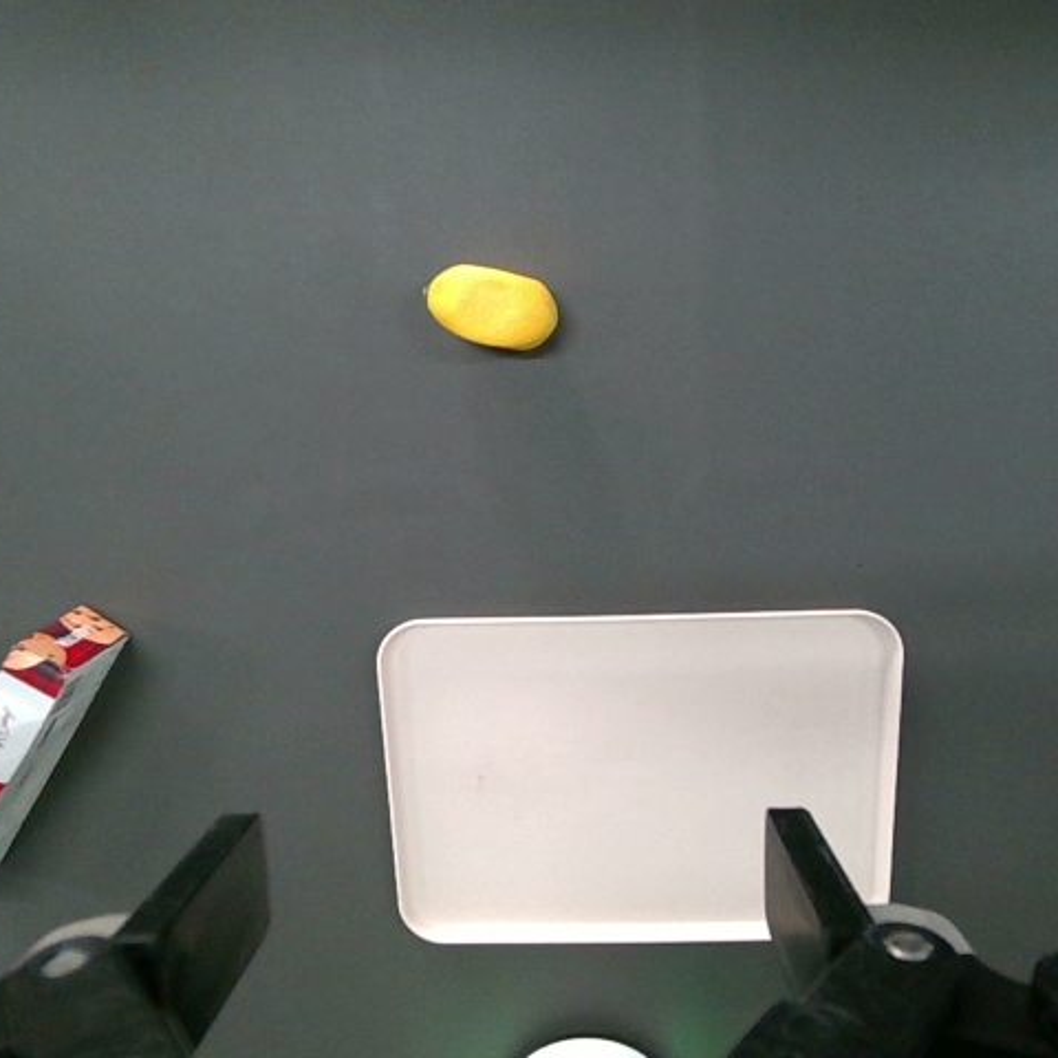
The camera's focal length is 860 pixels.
How long is it, the tray? Answer in a sentence. -> The longest visible dimension of the tray is 0.378 meters.
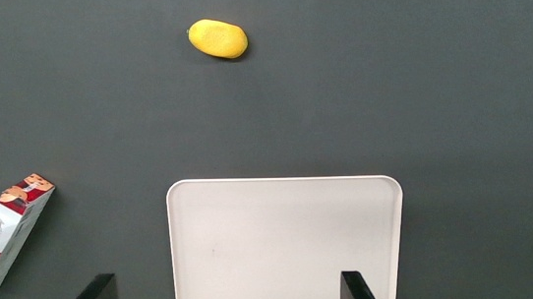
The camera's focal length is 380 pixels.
How long is it, the fruit? Answer in a sentence. -> The longest visible dimension of the fruit is 0.089 meters.
